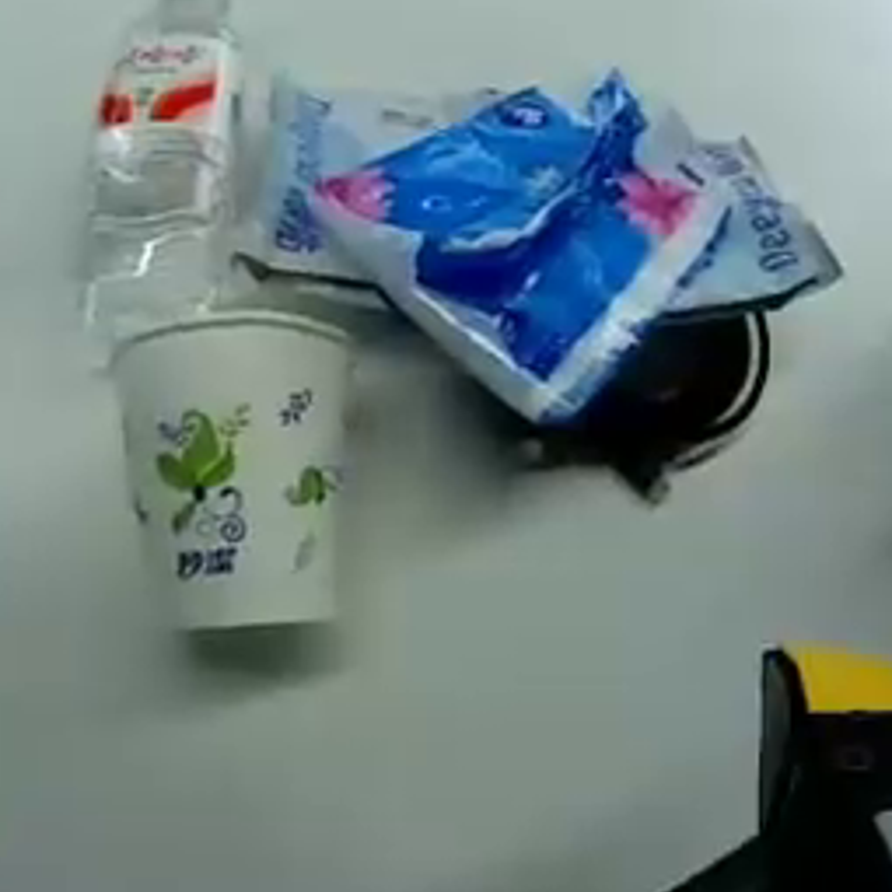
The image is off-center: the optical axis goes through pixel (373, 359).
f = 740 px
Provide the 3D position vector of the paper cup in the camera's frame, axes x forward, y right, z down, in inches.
[7.5, -1.5, 0.6]
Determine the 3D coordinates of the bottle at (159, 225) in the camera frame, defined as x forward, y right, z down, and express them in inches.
[8.9, -2.6, -1.4]
